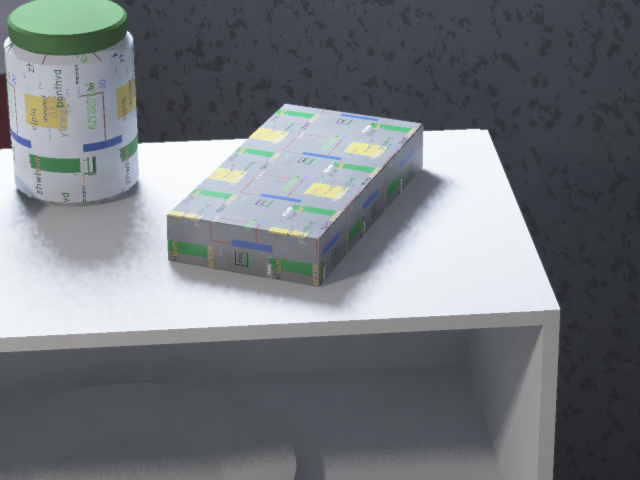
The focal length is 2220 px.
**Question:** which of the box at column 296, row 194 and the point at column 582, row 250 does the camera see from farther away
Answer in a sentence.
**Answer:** Seen from the camera, of the box at column 296, row 194 and the point at column 582, row 250 the further one is the point at column 582, row 250.

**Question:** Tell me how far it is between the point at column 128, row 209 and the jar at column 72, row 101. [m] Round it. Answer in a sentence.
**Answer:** Measured point to point, the point at column 128, row 209 and the jar at column 72, row 101 are 0.1 meters apart.

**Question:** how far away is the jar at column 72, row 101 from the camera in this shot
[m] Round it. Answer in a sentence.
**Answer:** The jar at column 72, row 101 is at a depth of 1.5 meters.

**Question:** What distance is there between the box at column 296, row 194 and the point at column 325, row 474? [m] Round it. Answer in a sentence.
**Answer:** The point at column 325, row 474 lies at a distance from the box at column 296, row 194 of about 0.2 meters.

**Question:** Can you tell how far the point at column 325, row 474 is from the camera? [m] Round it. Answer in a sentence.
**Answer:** Measured from the camera, the point at column 325, row 474 is 1.6 meters away.

